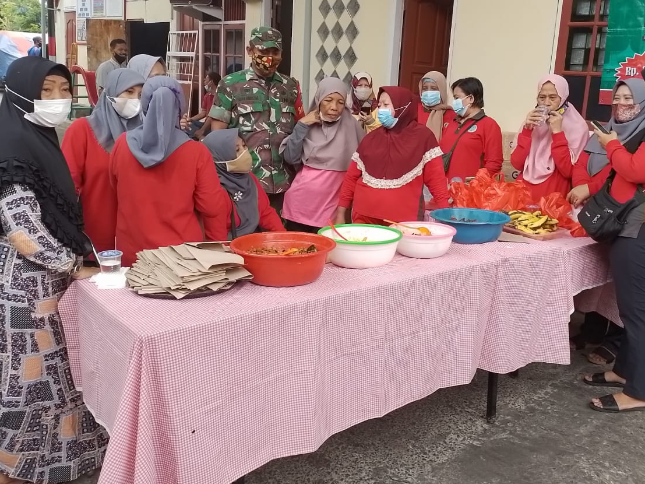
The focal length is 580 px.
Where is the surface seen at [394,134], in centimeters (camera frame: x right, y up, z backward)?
(40, 59, -321)

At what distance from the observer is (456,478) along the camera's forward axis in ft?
7.94

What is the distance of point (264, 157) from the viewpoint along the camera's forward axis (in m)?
3.59

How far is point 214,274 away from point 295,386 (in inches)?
17.8

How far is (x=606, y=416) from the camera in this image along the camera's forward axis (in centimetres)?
294

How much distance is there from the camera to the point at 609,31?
489 centimetres

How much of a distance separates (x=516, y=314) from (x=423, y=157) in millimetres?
1007

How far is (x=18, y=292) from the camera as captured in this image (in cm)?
203

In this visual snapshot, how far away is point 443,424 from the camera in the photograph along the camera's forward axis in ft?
9.27

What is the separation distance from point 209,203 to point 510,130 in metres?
4.13

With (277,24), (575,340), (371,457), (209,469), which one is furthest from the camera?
(277,24)

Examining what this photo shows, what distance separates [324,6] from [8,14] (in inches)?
1657

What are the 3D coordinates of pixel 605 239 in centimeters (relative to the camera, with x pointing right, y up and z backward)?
(139, 1, -282)

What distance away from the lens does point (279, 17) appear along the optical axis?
365 inches

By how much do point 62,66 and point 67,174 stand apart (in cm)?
40

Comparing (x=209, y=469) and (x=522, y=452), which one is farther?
(x=522, y=452)

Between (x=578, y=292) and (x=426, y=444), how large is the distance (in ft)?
3.70

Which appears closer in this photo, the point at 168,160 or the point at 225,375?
the point at 225,375

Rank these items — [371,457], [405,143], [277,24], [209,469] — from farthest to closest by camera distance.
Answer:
[277,24], [405,143], [371,457], [209,469]

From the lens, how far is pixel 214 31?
10292mm

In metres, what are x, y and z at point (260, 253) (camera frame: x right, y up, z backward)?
(-0.22, -0.04, -2.07)

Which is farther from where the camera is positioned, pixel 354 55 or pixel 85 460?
pixel 354 55

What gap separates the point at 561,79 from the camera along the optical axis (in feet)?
11.0
